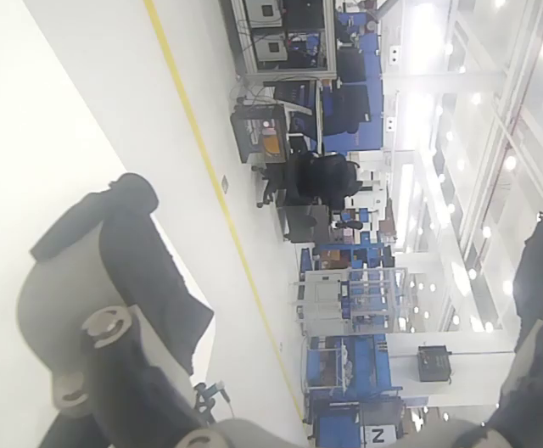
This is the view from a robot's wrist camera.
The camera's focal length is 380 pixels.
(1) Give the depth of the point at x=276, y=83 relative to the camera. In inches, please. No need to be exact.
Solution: 132 inches
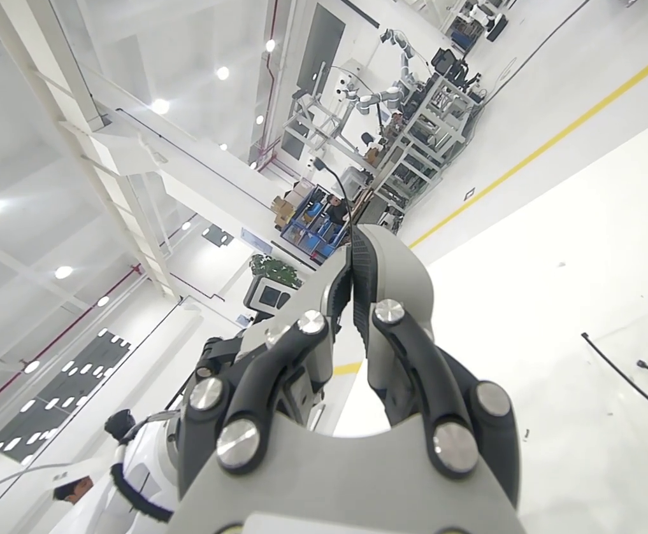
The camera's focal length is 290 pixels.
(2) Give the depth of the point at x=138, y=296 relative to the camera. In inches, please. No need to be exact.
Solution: 272 inches
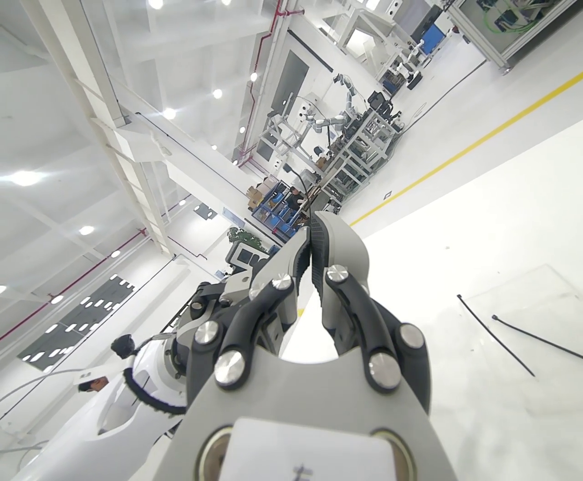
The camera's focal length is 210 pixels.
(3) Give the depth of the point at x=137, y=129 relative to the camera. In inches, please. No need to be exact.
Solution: 136 inches
